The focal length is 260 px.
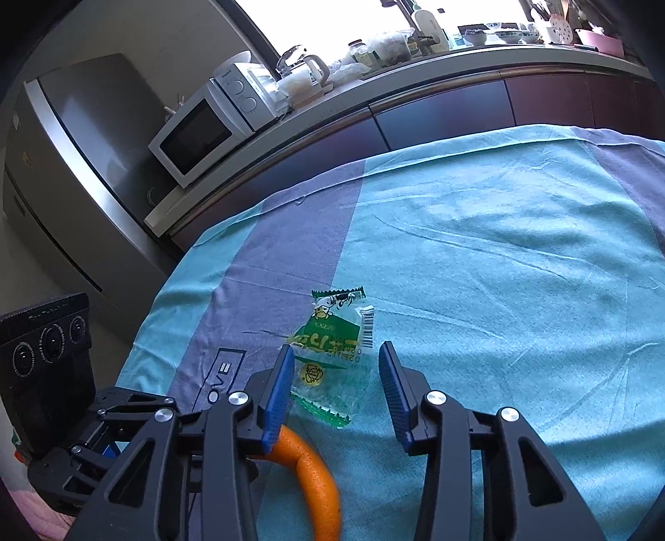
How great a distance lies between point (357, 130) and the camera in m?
0.494

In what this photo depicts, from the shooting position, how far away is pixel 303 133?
1.674ft

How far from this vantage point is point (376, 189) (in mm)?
247

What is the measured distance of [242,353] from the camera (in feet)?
0.638

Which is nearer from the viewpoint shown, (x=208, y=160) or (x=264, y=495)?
(x=264, y=495)

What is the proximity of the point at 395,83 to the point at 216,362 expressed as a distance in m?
0.586

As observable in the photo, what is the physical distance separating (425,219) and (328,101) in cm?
44.8

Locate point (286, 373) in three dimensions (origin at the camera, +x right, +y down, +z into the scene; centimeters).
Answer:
(-2.1, 3.6, 10.3)

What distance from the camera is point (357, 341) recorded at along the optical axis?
0.122 metres

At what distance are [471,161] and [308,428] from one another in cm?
25.7

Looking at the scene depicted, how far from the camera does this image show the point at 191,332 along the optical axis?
0.261m

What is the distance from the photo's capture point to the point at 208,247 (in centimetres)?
41.1

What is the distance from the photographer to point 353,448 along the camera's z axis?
0.352 feet

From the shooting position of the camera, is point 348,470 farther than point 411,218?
No

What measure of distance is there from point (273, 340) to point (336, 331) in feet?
0.250

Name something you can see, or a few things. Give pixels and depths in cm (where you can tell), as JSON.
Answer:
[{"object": "peel", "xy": [316, 475], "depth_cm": 9.6}, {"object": "steel fridge", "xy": [75, 167]}, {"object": "microwave", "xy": [200, 137], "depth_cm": 66.9}]

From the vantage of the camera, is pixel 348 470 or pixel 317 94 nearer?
pixel 348 470

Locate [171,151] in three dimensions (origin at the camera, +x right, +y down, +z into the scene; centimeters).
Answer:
(-59.7, -50.2, 69.5)
